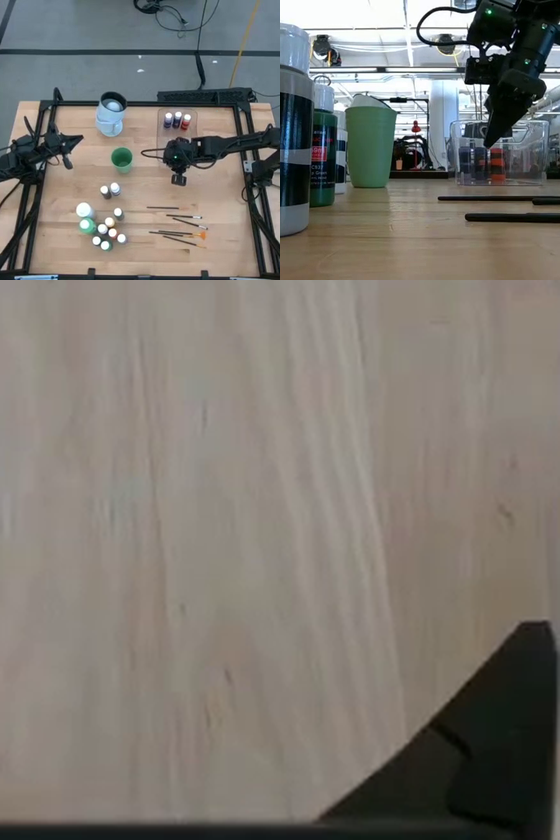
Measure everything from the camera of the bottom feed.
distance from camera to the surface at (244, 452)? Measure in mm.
187
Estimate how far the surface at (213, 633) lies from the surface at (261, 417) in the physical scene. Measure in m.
0.047
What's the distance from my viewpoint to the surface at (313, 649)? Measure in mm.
181
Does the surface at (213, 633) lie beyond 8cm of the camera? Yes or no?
yes
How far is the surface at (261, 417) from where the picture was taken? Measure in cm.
18.6
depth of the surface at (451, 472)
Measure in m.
0.176
